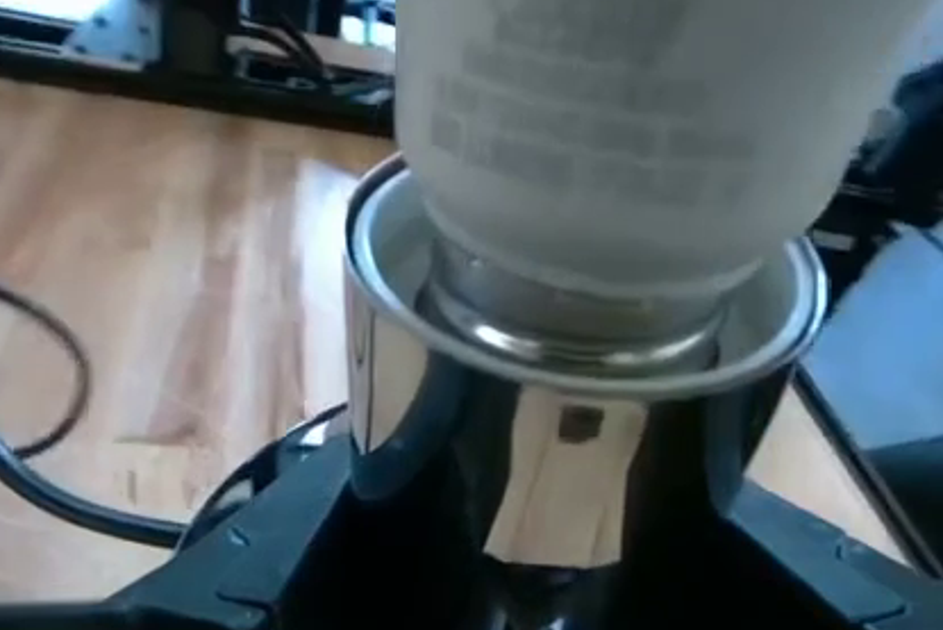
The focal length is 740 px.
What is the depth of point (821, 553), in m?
0.069
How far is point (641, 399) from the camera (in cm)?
6.0
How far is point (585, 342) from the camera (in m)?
0.062
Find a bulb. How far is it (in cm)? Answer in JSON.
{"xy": [648, 67], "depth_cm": 4.8}
